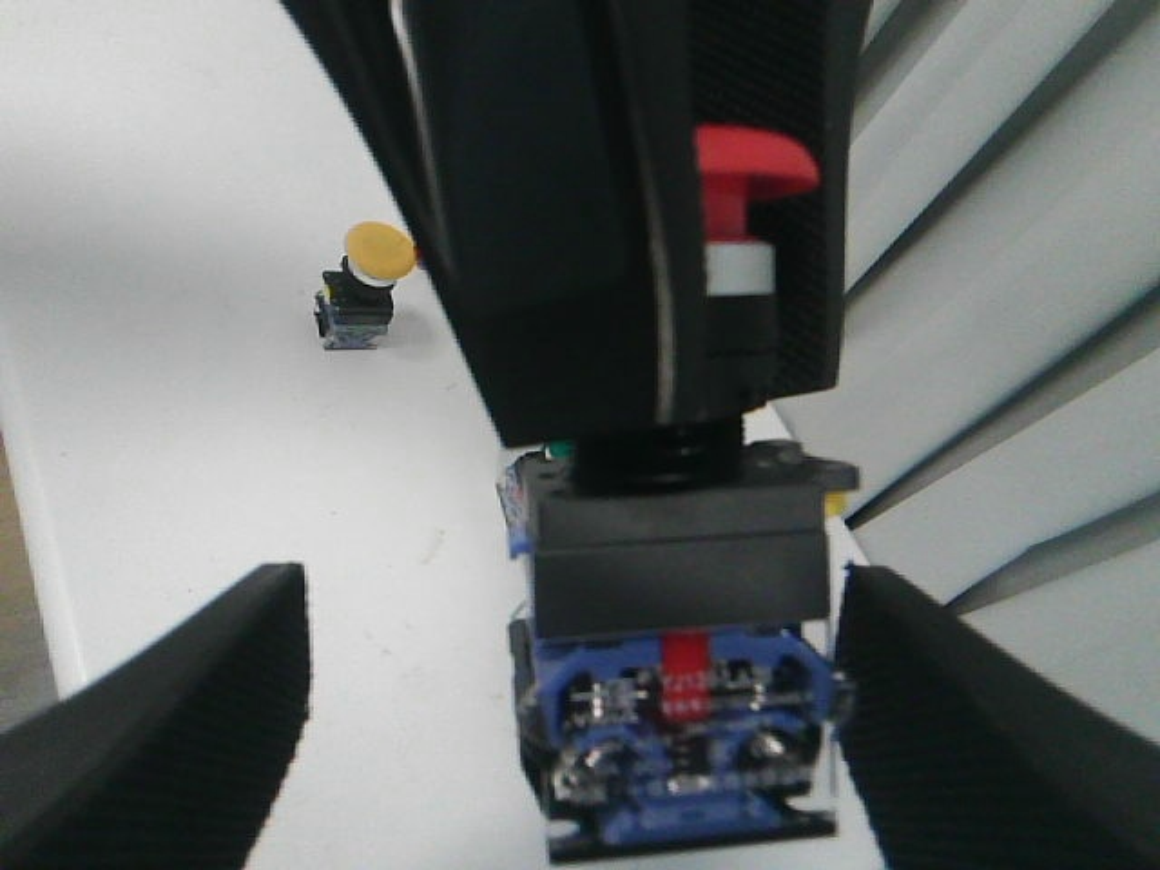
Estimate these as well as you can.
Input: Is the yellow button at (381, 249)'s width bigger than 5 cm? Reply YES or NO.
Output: NO
